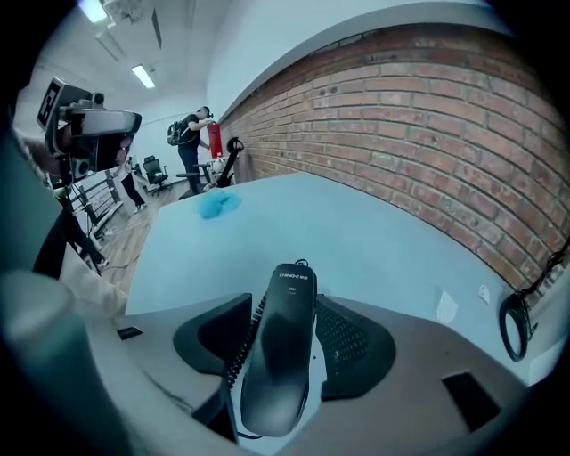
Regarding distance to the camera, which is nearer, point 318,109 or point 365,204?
point 365,204

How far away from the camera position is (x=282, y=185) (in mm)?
603

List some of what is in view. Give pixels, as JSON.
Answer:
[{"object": "black plastic telephone handset", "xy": [289, 297]}]

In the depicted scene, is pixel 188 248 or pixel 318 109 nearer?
pixel 188 248

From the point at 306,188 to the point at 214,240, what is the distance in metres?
0.433

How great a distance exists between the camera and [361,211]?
406 millimetres

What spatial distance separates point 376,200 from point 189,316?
604 mm

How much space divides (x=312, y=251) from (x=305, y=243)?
2.7cm

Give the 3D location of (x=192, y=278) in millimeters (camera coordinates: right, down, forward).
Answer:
(-173, 95, 216)

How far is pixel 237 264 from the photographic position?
24.7 centimetres

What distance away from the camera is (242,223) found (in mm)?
358

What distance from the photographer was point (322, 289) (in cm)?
20.6

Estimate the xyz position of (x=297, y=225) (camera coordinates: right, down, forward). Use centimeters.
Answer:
(3.0, -0.6, 34.8)

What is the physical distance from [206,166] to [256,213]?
5.672 ft

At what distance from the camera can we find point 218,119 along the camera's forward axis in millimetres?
1942

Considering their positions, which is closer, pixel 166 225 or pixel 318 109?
pixel 166 225

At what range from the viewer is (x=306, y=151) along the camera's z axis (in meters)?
0.744

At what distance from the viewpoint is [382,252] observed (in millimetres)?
260
